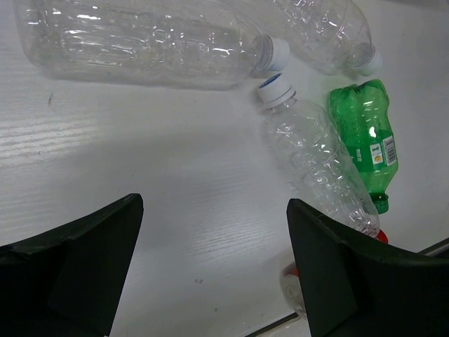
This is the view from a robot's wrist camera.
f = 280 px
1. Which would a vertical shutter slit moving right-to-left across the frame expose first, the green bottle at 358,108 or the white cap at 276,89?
the green bottle
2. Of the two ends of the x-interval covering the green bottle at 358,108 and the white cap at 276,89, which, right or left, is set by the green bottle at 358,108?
right
